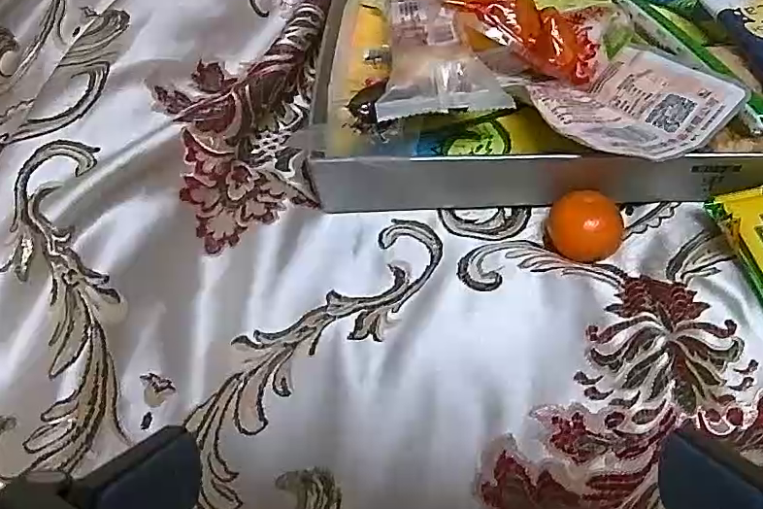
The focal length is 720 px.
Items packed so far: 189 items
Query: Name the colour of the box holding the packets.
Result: Silver grey
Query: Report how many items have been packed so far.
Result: So far, 189 items have been packed.
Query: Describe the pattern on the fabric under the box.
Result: The fabric has dark red flowers and curling, leafy scrolls on a shiny pale background.
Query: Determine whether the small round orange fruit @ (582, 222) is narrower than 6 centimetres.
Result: yes
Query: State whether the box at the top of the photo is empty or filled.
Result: Filled with packets
